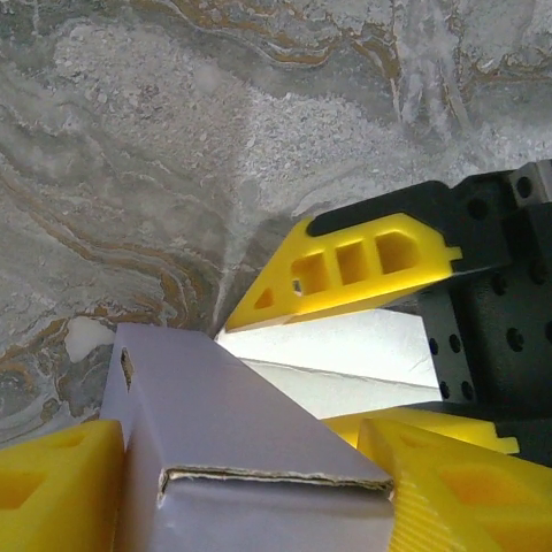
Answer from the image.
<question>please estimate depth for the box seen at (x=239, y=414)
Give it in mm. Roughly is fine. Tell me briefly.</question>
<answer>91 millimetres, roughly.</answer>
